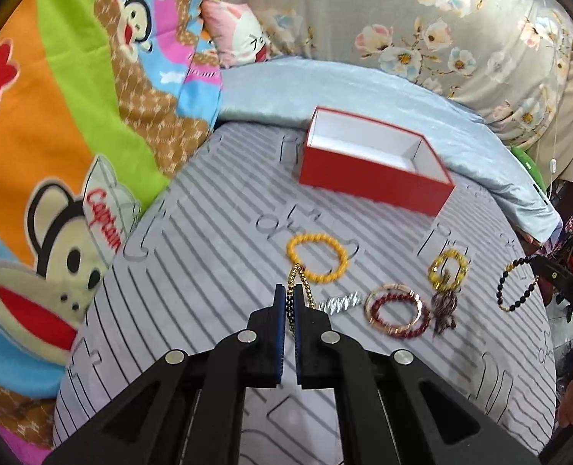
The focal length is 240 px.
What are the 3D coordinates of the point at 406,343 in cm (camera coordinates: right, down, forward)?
(11.9, 11.1, 19.4)

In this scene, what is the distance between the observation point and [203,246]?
24.6 cm

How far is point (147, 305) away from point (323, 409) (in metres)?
0.186

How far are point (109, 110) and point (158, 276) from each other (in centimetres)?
24.7

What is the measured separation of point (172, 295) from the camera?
20.5 centimetres

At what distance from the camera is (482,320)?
0.677 feet

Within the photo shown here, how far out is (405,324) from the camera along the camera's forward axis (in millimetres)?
208

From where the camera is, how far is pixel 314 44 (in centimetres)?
88.2

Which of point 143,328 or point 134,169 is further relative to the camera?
point 134,169

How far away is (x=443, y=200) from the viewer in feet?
0.973

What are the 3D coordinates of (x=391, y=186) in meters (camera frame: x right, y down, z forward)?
(0.147, -0.065, 0.302)

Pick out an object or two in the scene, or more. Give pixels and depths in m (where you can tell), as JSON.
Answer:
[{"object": "orange bead bracelet", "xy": [317, 258]}, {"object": "red bangle", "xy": [397, 312]}, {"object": "yellow bead bracelet", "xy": [448, 273]}, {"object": "thin gold chain bracelet", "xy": [302, 283]}, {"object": "silver watch", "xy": [338, 302], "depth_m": 0.220}]

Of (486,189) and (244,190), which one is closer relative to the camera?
(244,190)

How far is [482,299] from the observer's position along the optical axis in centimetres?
22.6

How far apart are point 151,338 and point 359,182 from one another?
31.1cm

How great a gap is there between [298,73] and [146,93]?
23.57 inches

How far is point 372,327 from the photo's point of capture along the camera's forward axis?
20.5cm

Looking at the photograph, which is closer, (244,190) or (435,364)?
(435,364)
